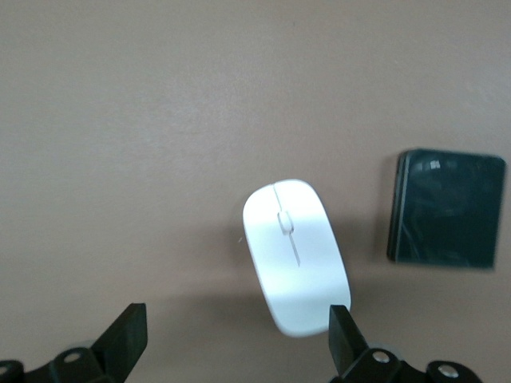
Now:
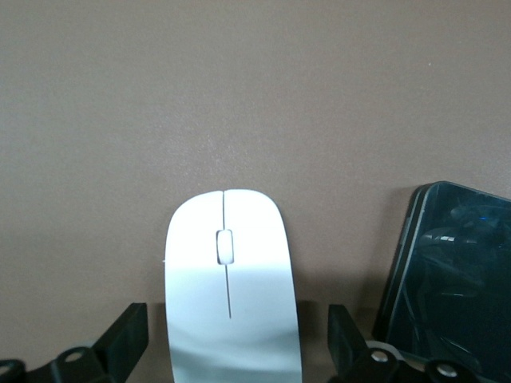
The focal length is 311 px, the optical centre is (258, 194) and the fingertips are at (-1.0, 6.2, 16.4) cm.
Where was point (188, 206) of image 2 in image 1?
[253, 200]
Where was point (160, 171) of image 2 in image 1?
[222, 180]
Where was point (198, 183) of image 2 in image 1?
[251, 183]
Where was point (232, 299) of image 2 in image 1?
[298, 254]
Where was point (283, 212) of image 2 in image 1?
[316, 190]
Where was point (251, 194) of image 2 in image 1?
[293, 182]
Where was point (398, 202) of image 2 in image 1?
[389, 165]
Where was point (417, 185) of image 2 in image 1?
[399, 152]
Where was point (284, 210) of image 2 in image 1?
[314, 187]
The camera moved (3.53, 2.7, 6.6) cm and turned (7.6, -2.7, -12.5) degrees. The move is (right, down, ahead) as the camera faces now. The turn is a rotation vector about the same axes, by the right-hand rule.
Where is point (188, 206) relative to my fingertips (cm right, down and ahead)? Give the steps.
Match in image 1: (253, 200)
Lens distortion: small
Without the rotation = (253, 200) rotated by (-7.6, 2.7, 12.5) degrees = (262, 242)
Disparity in x = 262 − 188 = 74 px
Pixels from centre = 262 − 258 = 4 px
Depth = (focal length × move right − pixels from centre × move ahead) / disparity = (311 × 3.53 − 4 × 6.6) / 74 = (1097.83 − 26.4) / 74 = 1071.43 / 74 = 14.5 cm
Right of the camera = (x − centre x) × depth / focal length = (188 − 258) × 14.5 / 311 = -3.3 cm
Down from the camera = (y − centre y) × depth / focal length = (206 − 194) × 14.5 / 311 = 0.6 cm
Offset = (right, down, depth) − fingertips = (-3.3, 0.6, 14.5) − (-1.0, 6.2, 16.4) = (-2.3, -5.6, -1.9) cm
Between the fingers? no
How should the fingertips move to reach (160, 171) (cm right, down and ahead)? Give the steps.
Match in image 1: (222, 180)
Lens distortion: small
Without the rotation = (222, 180) rotated by (-7.6, 2.7, 12.5) degrees = (236, 215)
Disparity in x = 236 − 160 = 76 px
Pixels from centre = 236 − 258 = -22 px
Depth = (focal length × move right − pixels from centre × move ahead) / disparity = (311 × 3.53 − (-22) × 6.6) / 76 = (1097.83 − (-145.2)) / 76 = 1243.03 / 76 = 16.4 cm
Right of the camera = (x − centre x) × depth / focal length = (160 − 258) × 16.4 / 311 = -5.2 cm
Down from the camera = (y − centre y) × depth / focal length = (171 − 194) × 16.4 / 311 = -1.2 cm
Offset = (right, down, depth) − fingertips = (-5.2, -1.2, 16.4) − (-1.0, 6.2, 16.4) = (-4.2, -7.4, 0.0) cm
Between the fingers? no
